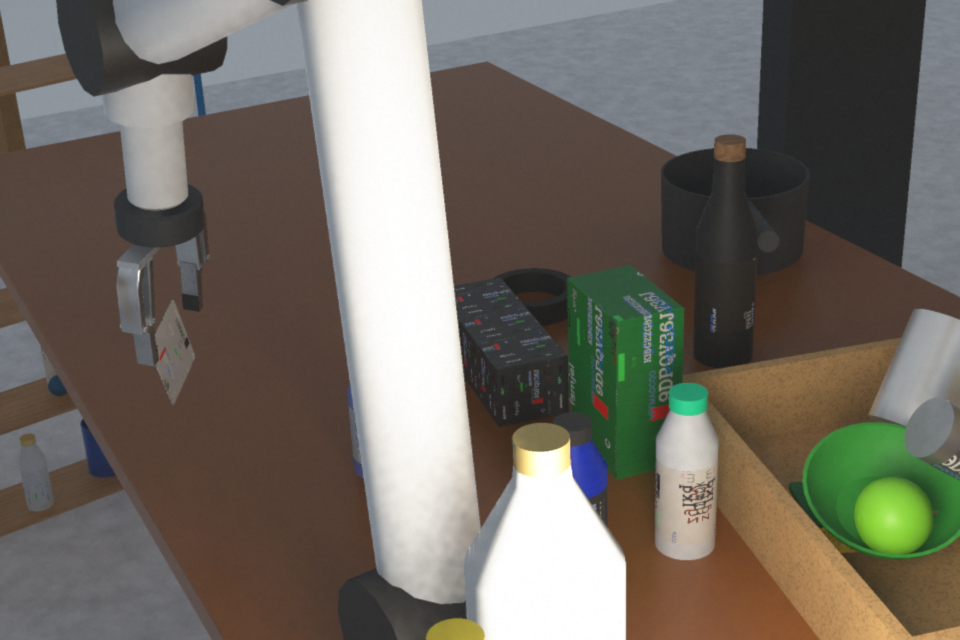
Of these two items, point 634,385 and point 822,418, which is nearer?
point 634,385

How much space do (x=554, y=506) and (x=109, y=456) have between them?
752 millimetres

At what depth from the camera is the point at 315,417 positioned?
4.692 feet

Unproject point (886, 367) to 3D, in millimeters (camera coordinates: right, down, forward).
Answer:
(374, 44, 1363)

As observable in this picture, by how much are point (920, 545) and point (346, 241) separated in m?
0.531

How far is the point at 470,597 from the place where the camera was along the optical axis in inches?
31.43

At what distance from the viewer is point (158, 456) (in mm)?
1377

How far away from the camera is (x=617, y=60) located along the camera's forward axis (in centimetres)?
568.1

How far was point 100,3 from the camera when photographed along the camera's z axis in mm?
1062

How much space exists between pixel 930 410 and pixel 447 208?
895mm

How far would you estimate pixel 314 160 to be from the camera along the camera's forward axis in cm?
208.6

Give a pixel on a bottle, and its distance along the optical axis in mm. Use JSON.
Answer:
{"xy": [726, 263], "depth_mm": 1434}

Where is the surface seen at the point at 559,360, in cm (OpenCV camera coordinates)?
(7.5, 3.8, 138.9)

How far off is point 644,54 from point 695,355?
4388 mm

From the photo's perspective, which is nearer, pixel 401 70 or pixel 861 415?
pixel 401 70

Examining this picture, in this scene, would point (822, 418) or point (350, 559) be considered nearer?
point (350, 559)

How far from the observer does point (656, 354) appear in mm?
1267

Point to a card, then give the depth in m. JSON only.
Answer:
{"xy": [173, 352], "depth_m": 1.279}

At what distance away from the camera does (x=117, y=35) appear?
1067 millimetres
